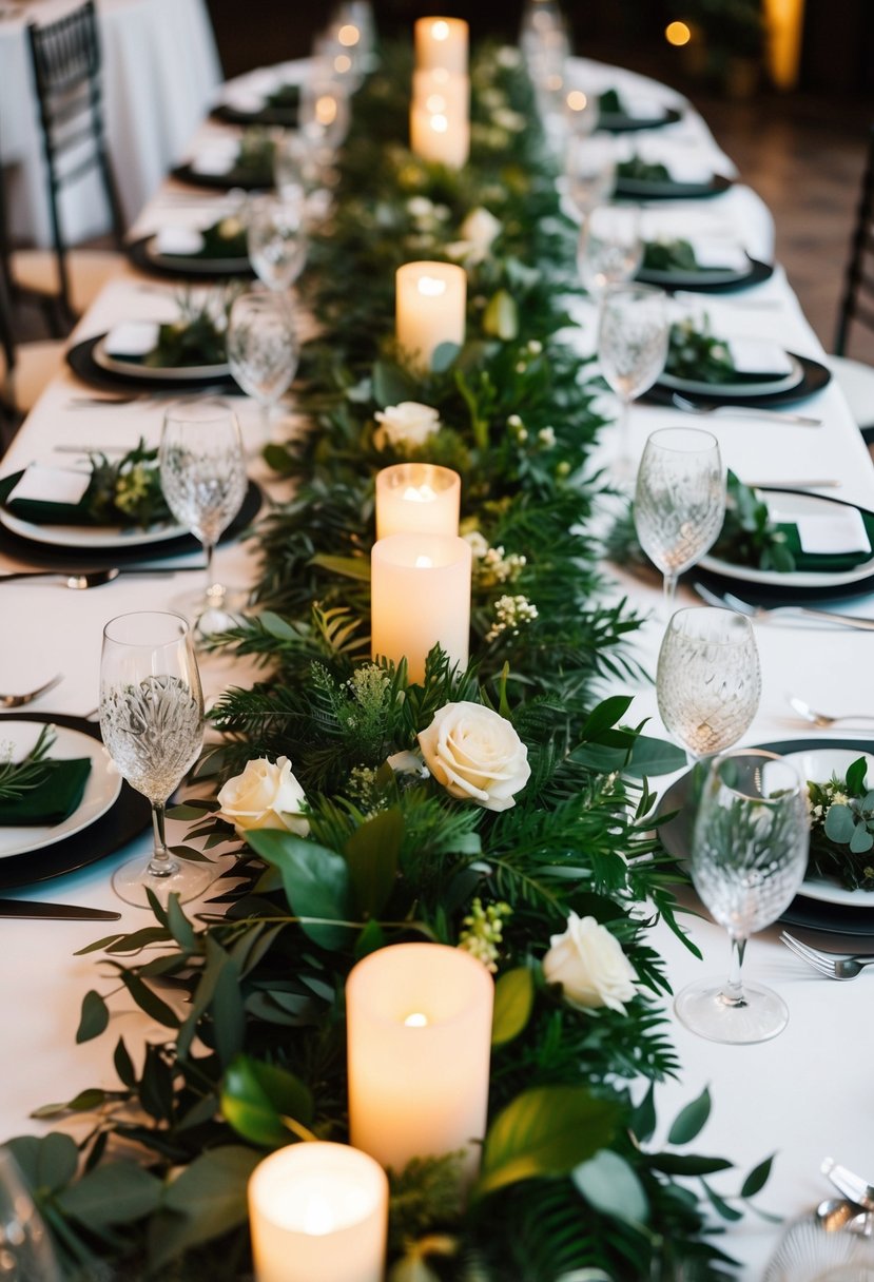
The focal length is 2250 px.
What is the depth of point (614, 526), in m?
2.12
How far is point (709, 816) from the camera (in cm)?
133.0
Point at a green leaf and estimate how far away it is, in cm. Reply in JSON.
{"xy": [545, 1134], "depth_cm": 119.3}
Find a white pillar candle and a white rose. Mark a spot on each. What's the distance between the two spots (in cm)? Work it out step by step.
White pillar candle: at (418, 1051), depth ≈ 116.8 cm
White rose: at (476, 755), depth ≈ 143.4 cm
Gap across the image ≈ 14.5 cm
Depth gap = 143.4 - 116.8 = 26.6 cm
Distance = sqrt(gap across the image^2 + depth gap^2) = sqrt(14.5^2 + 26.6^2) = 30.3 cm
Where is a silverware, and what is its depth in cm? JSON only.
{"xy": [743, 411], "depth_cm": 245.4}
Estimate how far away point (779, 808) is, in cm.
131.4
